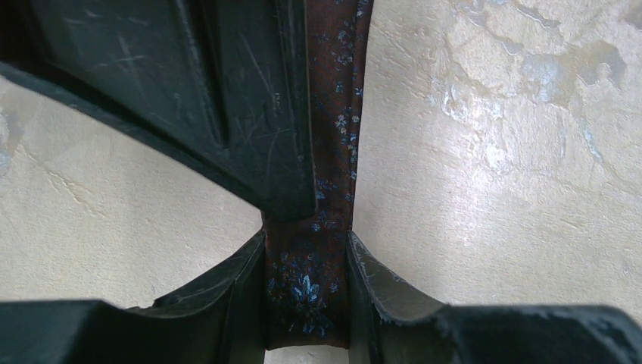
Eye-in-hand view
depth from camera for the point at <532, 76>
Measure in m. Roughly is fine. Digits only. 0.16
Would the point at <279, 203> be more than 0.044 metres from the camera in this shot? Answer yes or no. yes
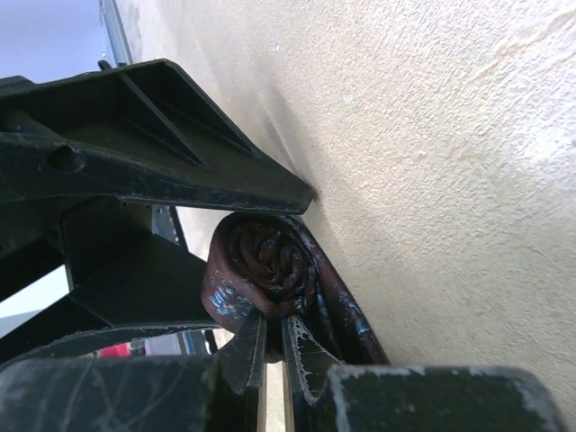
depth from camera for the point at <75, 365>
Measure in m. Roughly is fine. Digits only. 0.03
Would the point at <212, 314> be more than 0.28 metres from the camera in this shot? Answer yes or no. no
